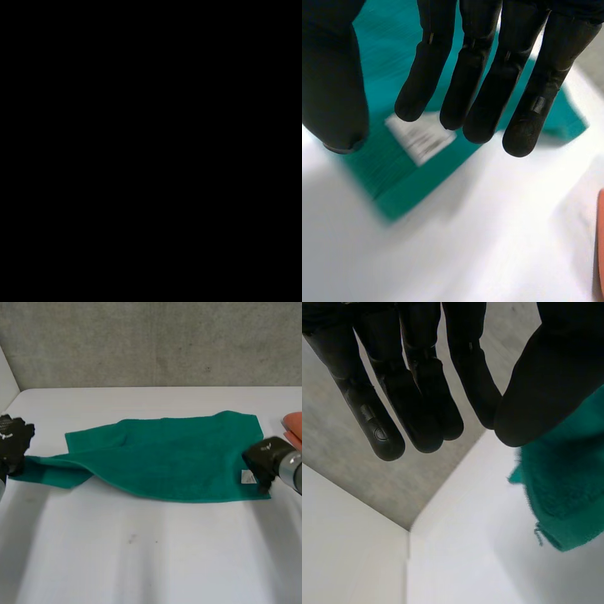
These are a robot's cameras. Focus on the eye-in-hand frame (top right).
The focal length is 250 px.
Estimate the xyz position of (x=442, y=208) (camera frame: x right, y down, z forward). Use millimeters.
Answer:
(-8, 42, 180)

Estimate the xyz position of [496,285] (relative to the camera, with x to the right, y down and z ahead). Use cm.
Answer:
(3.0, 9.3, 17.3)

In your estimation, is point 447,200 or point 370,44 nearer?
point 447,200

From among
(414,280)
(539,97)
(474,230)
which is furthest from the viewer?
(474,230)

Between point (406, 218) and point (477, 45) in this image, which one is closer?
point (477, 45)

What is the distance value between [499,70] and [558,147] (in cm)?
22.1

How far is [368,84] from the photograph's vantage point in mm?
199

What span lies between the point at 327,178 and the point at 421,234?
0.069 m

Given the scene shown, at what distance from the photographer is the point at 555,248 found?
0.723ft

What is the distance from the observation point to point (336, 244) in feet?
0.434

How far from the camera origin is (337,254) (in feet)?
0.427

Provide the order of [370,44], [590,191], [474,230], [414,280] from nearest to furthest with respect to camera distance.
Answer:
1. [414,280]
2. [474,230]
3. [370,44]
4. [590,191]

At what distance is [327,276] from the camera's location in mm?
123

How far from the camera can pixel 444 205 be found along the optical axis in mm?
183

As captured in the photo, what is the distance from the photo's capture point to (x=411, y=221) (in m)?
0.162

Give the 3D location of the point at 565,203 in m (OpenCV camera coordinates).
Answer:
(0.118, 0.055, 0.263)

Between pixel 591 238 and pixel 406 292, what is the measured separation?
20.3 centimetres

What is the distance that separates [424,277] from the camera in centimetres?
14.9

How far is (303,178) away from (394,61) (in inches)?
5.35

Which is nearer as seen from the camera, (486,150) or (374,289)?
(374,289)

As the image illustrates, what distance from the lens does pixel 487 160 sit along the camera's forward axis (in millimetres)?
232

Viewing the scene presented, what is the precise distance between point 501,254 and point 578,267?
0.286 ft

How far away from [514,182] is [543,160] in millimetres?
66
